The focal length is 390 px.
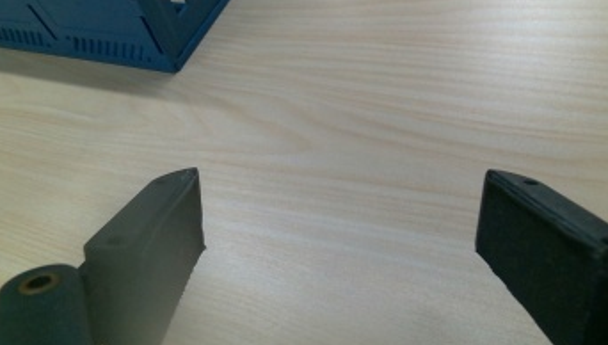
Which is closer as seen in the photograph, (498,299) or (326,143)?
(498,299)

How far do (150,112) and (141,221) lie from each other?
0.16 meters

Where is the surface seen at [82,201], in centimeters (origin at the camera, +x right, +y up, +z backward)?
(-10.8, -1.4, -18.8)

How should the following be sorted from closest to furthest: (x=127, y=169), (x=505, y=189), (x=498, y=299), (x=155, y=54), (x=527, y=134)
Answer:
(x=505, y=189) < (x=498, y=299) < (x=527, y=134) < (x=127, y=169) < (x=155, y=54)

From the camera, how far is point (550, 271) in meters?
0.07

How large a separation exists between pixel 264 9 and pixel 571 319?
239 mm

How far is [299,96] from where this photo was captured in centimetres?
20.7

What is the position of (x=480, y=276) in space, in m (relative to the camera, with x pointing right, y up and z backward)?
(0.066, -0.039, -0.145)

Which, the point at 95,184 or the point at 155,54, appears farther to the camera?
the point at 155,54

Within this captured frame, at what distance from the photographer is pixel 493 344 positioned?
0.434ft

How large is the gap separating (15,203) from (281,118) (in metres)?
0.14

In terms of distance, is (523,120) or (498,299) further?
(523,120)

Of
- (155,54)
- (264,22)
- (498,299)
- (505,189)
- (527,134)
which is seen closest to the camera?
(505,189)

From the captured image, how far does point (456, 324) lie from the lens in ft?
0.45

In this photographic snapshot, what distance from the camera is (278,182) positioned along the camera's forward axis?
0.18m

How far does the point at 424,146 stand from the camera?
179mm

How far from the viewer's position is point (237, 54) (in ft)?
0.76

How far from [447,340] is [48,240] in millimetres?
176

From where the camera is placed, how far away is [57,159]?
0.21 m

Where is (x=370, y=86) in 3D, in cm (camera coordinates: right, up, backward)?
(3.5, 4.6, -20.4)

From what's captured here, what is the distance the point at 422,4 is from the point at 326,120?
0.347 feet

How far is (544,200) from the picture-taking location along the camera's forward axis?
0.258ft

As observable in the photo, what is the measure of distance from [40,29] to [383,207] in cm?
23.5
